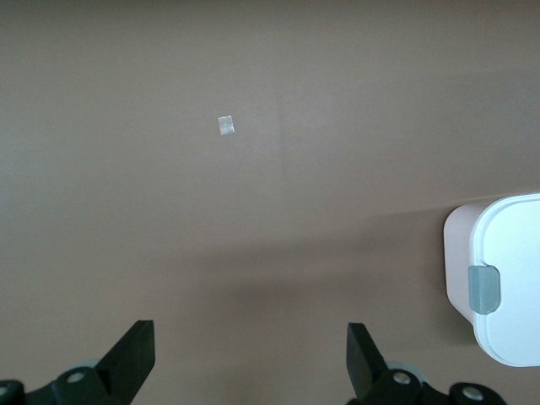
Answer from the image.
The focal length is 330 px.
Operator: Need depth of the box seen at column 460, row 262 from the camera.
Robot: 497 mm
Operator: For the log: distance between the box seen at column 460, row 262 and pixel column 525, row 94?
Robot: 307 mm
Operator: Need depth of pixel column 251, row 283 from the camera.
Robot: 586 mm
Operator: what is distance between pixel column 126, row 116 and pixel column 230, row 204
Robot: 232 mm
